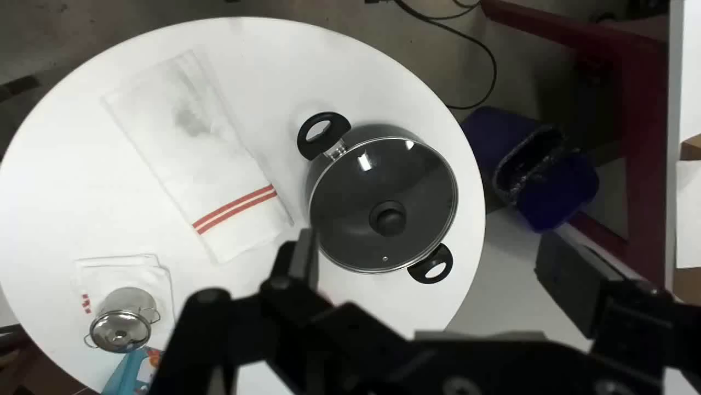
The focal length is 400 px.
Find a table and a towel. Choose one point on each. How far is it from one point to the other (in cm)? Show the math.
Table: at (55, 181), depth ~ 62.5 cm
Towel: at (197, 159), depth ~ 64.6 cm
Gap in the image plane ~ 21.6 cm
Depth gap = 64.6 - 62.5 = 2.1 cm
Straight-line distance = sqrt(gap in the image plane**2 + depth gap**2) = sqrt(21.6**2 + 2.1**2) = 21.7 cm
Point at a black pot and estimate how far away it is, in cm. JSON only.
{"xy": [377, 181], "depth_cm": 60.4}
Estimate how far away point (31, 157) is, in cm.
60.4
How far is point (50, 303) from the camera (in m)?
0.72
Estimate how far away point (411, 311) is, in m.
0.89
